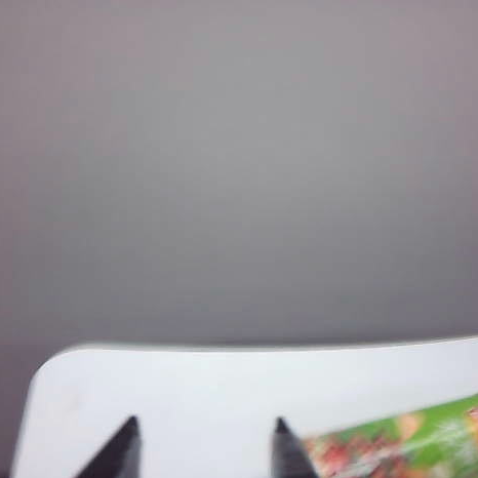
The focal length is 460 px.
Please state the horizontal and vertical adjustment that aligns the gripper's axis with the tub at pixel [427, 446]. 13.7 cm right, then 21.4 cm down
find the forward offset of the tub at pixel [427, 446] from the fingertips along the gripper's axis About 16.6 cm
